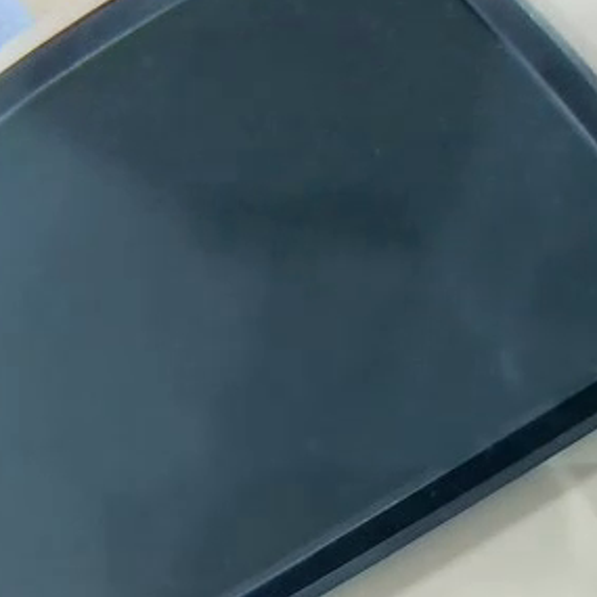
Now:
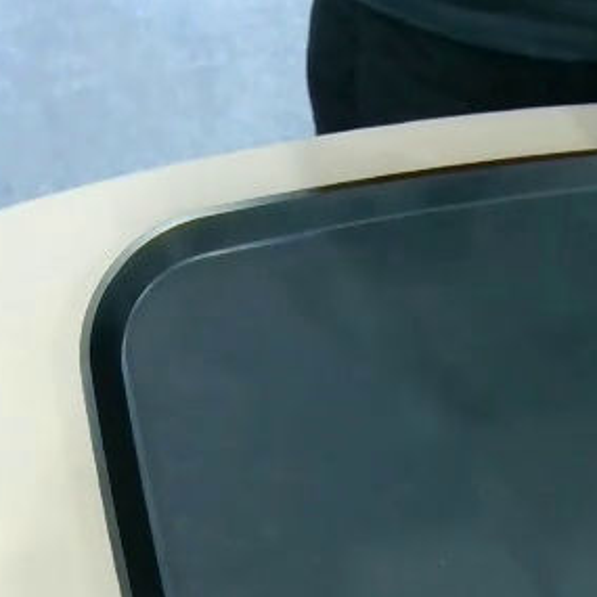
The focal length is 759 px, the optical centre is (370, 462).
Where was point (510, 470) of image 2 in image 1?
[136, 283]
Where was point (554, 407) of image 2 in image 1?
[171, 206]
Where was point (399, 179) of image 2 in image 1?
[0, 79]
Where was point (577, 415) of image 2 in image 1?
[196, 204]
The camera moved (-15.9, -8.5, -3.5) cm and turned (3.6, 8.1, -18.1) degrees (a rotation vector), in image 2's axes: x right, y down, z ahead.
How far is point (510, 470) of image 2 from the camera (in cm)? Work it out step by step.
Same point in image 1: (136, 283)
Lens distortion: too large to triangulate
Estimated depth ≈ 30.0 cm
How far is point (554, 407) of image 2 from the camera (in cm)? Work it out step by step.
Same point in image 1: (171, 206)
Lens distortion: too large to triangulate
Estimated depth ≈ 30.7 cm
